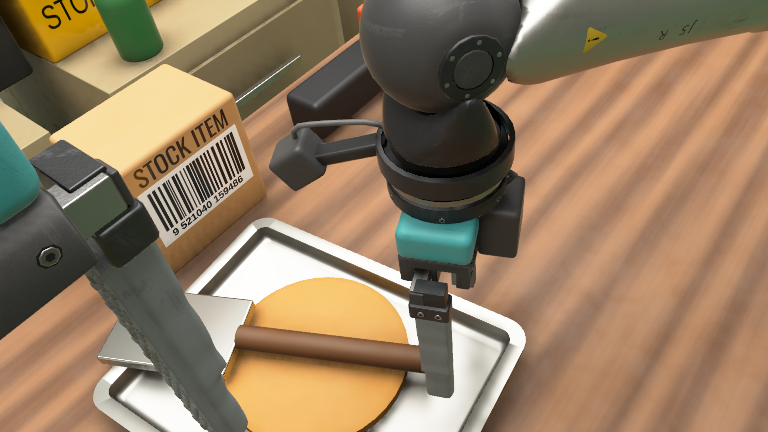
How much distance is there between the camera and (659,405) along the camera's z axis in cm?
43.9

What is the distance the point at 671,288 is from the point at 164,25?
0.887 meters

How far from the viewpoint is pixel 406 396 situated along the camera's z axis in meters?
0.462

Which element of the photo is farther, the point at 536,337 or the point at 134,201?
the point at 536,337

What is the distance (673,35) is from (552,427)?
0.285 m

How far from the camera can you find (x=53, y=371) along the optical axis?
1.685 feet

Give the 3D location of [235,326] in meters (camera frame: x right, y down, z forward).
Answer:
(-0.119, 0.089, 0.491)

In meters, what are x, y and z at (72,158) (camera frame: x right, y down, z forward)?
(-0.065, -0.012, 0.128)

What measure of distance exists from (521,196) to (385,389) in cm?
20.5

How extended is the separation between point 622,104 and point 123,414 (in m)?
0.573

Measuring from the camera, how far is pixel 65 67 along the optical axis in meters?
0.968

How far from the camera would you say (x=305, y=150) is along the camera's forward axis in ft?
1.048

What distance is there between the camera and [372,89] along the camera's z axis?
2.329 ft

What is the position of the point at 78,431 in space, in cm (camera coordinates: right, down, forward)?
(-23.7, 16.7, 47.4)

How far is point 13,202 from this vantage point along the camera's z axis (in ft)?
0.331

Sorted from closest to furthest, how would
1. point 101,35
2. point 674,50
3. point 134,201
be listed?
point 134,201, point 674,50, point 101,35

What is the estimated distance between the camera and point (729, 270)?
20.10 inches

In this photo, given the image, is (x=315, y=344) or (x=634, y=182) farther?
(x=634, y=182)

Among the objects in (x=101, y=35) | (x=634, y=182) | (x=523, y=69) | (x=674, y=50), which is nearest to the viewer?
(x=523, y=69)

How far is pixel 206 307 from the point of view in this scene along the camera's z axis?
506mm

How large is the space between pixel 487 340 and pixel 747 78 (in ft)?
1.478

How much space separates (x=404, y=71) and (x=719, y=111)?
0.535m

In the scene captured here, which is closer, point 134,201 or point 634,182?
point 134,201
